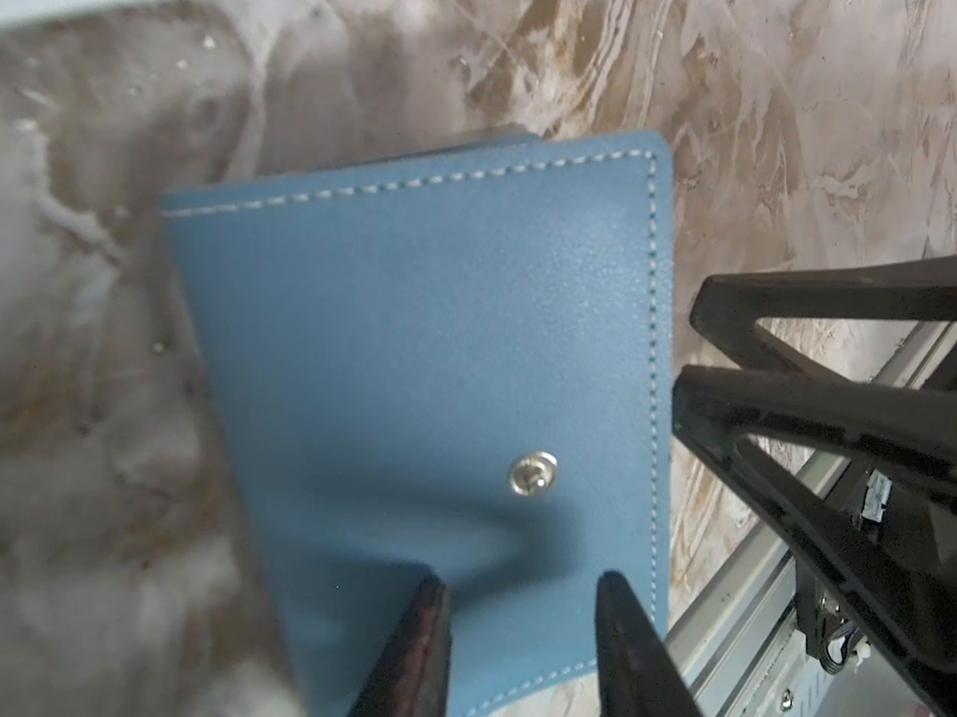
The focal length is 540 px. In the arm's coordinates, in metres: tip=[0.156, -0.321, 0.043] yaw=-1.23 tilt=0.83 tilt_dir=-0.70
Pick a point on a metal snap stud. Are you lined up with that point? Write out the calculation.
Metal snap stud: at (534, 470)
Going straight down, the gripper lands at: (498, 602)
Offset right in the picture ≈ 0.003 m
Offset up in the picture ≈ 0.024 m
Picture right, in the arm's axes = (cos(yaw), sin(yaw)) = (cos(-1.23), sin(-1.23)) = (0.334, -0.942)
Picture up, in the arm's axes = (-sin(yaw), cos(yaw)) = (0.942, 0.334)
Move = offset right · picture right + offset up · picture up = 0.003 · (0.334, -0.942) + 0.024 · (0.942, 0.334) = (0.024, 0.005) m
Goal = tip + move = (0.156, -0.321) + (0.024, 0.005) = (0.180, -0.316) m
Length of the move = √(0.024² + 0.005²) = 0.025 m
Lined up (within 0.02 m)? 0.025 ≥ 0.02, so no
